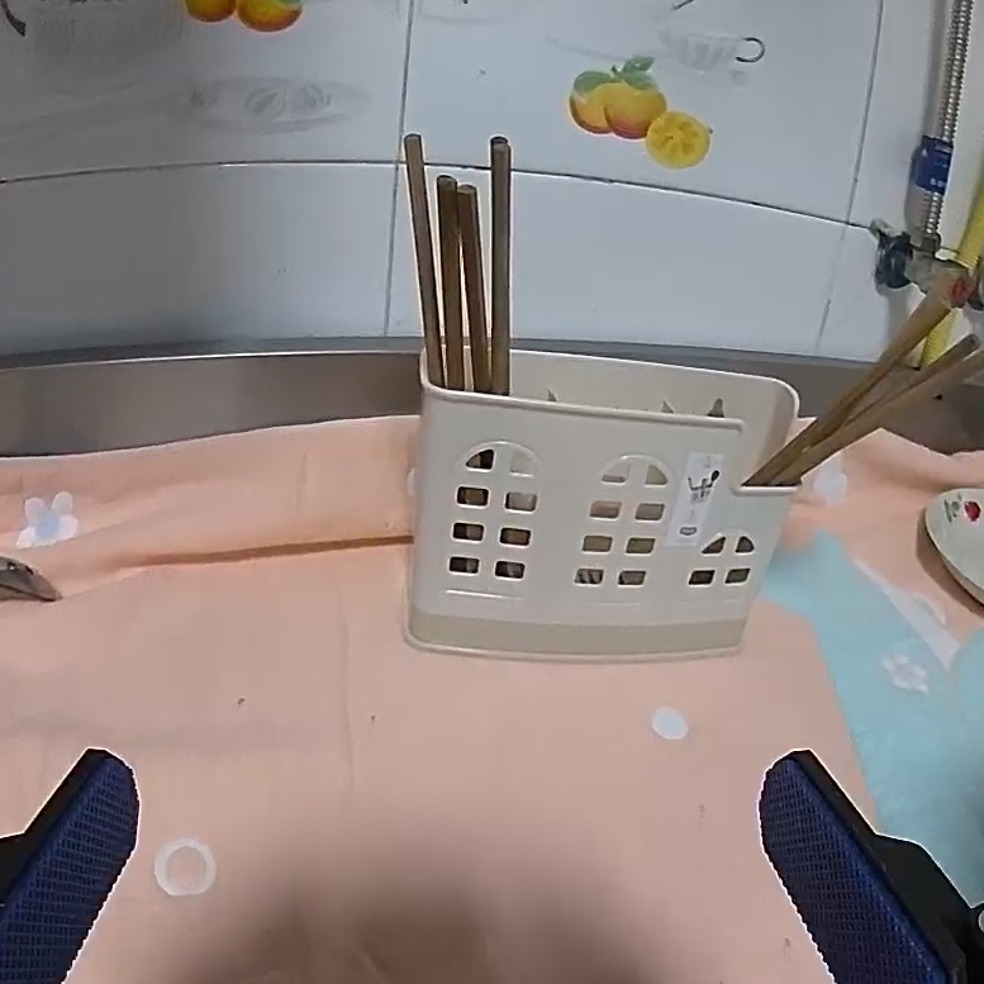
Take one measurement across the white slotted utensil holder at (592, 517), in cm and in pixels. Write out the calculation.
Real size ≈ 15.4 cm
Opposite edges: (592, 656), (615, 360)
Apparent size = √((615 - 592)² + (656 - 360)²) = 297 px
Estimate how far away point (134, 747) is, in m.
0.318
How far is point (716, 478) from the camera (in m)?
0.350
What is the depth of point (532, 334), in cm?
48.8
